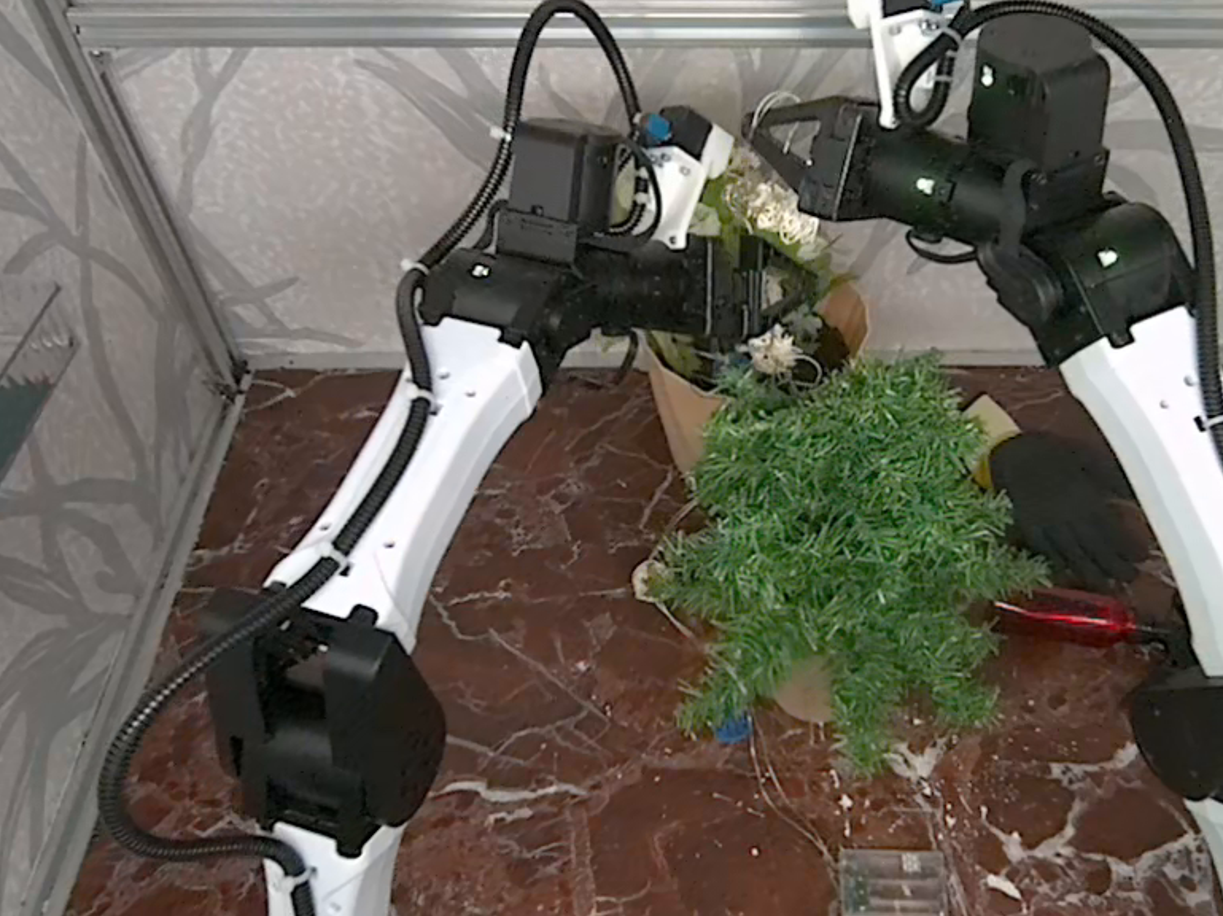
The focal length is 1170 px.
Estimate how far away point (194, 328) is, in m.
1.184
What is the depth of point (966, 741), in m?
0.965
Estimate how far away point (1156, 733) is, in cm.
63.0
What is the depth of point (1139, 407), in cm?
58.1
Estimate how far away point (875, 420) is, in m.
0.748
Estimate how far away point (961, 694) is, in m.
0.868
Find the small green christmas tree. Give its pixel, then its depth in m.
(848, 562), 0.759 m
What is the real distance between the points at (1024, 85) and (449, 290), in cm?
32.1
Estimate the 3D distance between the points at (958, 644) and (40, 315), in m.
0.646
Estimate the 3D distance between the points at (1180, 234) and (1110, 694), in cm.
51.4
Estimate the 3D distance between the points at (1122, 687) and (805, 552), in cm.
40.2
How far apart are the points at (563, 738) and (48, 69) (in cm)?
69.8
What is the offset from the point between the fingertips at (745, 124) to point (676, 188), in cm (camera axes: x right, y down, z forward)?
-4.5, 3.1, 3.8
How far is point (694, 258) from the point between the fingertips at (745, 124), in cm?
8.9
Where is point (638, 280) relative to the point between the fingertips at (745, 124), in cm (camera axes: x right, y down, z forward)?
-6.8, 9.7, 0.7
